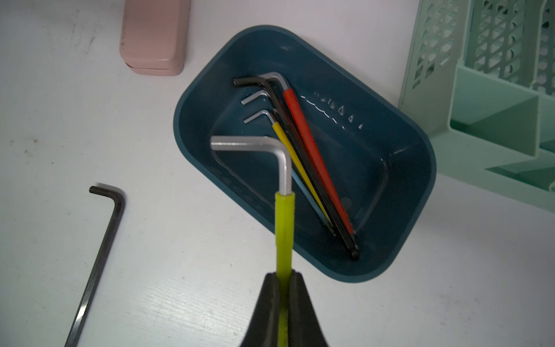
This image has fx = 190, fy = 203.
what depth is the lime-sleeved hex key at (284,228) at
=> 0.073m
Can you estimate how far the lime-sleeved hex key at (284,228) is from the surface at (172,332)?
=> 0.232m
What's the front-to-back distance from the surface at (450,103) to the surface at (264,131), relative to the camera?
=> 0.076m
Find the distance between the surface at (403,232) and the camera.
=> 0.179m
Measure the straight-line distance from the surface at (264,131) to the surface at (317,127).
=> 0.070m
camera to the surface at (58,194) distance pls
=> 0.229m
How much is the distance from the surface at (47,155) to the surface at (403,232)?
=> 0.405m
